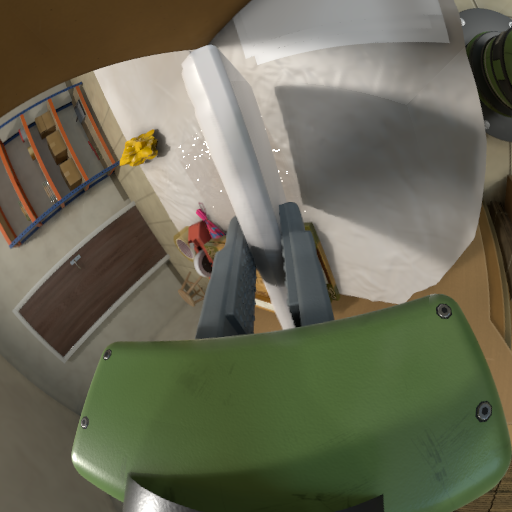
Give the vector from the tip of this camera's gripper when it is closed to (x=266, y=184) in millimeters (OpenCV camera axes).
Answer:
(-3, 0, -56)

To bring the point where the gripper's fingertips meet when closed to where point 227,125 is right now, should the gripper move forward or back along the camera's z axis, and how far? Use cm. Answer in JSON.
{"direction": "back", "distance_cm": 7.6}

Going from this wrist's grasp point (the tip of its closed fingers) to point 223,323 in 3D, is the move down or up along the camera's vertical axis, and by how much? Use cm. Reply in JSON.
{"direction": "down", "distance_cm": 5.1}

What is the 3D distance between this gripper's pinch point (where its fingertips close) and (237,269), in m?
0.065

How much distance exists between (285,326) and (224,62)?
0.149 m

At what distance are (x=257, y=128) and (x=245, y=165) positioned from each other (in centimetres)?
6.3

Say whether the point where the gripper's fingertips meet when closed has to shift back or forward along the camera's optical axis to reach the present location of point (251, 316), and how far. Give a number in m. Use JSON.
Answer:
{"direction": "back", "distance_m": 0.051}

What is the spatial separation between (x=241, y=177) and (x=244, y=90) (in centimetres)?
7.2

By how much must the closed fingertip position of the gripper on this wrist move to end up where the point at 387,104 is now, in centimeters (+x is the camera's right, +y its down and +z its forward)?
(14.3, -14.4, 3.9)

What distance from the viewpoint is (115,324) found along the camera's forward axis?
7.905 ft

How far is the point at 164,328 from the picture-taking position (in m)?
2.896

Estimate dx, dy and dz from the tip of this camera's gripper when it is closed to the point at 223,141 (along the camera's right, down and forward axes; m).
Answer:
(-0.019, -0.012, -0.072)

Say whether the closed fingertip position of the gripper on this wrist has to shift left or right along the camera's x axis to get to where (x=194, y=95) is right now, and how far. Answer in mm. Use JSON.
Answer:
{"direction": "left", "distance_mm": 29}

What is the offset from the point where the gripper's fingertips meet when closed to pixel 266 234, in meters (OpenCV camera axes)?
(-0.003, 0.020, -0.047)

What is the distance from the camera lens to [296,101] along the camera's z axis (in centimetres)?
24.7

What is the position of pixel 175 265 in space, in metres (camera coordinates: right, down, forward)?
(-1.114, 0.131, 2.951)

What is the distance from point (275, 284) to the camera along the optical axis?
11.6cm

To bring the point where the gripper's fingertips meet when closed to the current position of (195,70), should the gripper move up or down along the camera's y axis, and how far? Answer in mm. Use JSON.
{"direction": "up", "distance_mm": 32}

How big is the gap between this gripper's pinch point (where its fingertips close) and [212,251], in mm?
368

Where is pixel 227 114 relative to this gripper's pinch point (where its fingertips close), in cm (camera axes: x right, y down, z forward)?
(-1.7, -1.9, -7.9)
